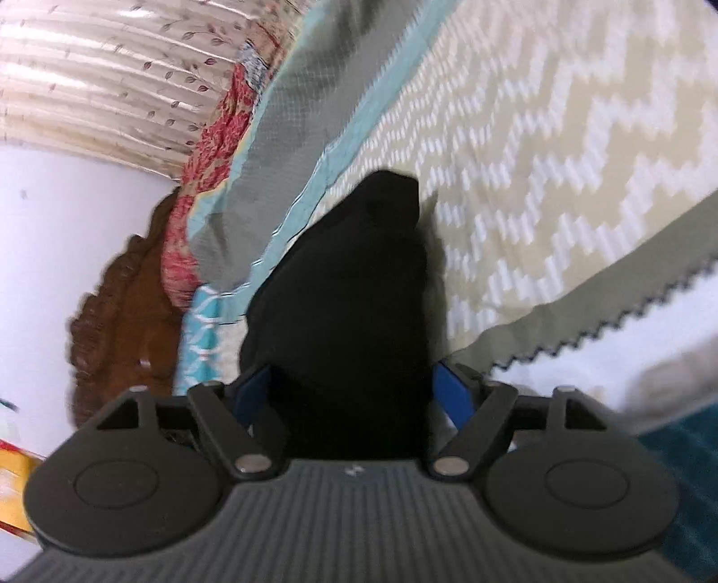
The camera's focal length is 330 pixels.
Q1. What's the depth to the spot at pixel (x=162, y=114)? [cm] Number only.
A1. 120.4

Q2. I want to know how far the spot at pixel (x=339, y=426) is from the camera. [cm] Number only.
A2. 12.7

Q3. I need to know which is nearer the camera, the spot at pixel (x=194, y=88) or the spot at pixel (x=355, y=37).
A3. spot at pixel (x=355, y=37)

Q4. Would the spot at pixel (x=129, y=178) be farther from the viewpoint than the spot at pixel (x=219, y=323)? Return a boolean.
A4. True

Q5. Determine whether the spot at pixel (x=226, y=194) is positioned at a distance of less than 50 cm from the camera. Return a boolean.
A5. False

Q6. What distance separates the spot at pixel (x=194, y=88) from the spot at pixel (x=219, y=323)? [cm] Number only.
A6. 102.3

